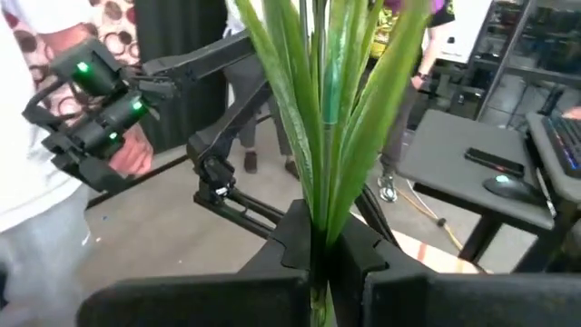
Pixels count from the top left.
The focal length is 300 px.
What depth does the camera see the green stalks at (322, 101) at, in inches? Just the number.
3.3
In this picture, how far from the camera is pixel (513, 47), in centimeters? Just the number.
263.4
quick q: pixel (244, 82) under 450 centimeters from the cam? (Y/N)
Y.
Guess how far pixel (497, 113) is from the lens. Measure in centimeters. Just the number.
304.6
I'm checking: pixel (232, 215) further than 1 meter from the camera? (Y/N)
N.
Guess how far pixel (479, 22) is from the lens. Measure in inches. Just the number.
89.9
